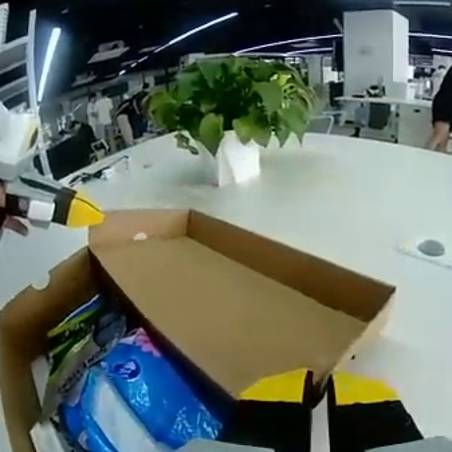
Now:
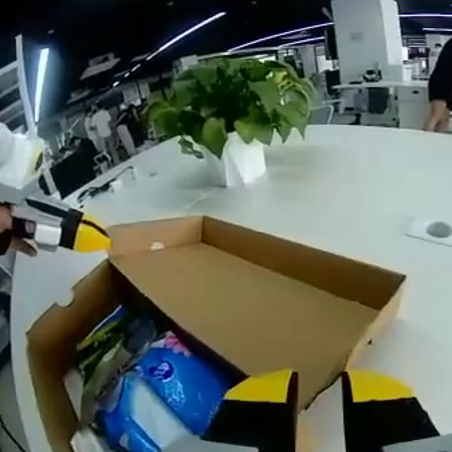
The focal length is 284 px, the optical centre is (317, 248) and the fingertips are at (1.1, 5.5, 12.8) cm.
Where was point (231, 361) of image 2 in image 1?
[200, 367]
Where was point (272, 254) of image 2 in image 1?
[260, 255]
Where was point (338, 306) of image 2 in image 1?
[324, 314]
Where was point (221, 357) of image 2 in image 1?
[191, 362]
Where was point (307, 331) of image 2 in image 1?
[287, 340]
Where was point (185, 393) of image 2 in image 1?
[150, 396]
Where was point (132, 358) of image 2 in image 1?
[99, 352]
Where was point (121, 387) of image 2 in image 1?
[84, 382]
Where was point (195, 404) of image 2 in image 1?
[159, 409]
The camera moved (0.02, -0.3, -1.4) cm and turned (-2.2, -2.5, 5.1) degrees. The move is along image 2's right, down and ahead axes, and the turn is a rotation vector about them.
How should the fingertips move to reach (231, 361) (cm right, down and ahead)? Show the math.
Match in image 1: (200, 367)
Lens distortion: too large to triangulate
Depth by eye ~ 16.0 cm
Right of the camera ~ -5.3 cm
Down from the camera ~ 7.0 cm
Offset = (right, down, depth) - fingertips = (-5.3, 7.0, 16.0) - (1.1, 5.5, 12.8) = (-6.4, 1.5, 3.2) cm
If I closed now, would that point be between the fingertips? no
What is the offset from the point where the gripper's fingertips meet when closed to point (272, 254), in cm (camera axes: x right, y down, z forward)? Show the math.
Match in image 1: (260, 255)
Lens distortion: small
Corrected for the turn = (260, 255) rotated by (2.2, 2.5, -5.1) degrees = (273, 249)
Disparity in y = 249 - 254 = -5 px, too small to triangulate
Depth by eye ~ 32.8 cm
Right of the camera = (x - centre x) * depth / focal length = (272 - 317) * 32.8 / 284 = -5.2 cm
Down from the camera = (y - centre y) * depth / focal length = (254 - 248) * 32.8 / 284 = 0.7 cm
Offset = (right, down, depth) - fingertips = (-5.2, 0.7, 32.8) - (1.1, 5.5, 12.8) = (-6.3, -4.8, 20.0) cm
If I closed now, would that point be between the fingertips? no
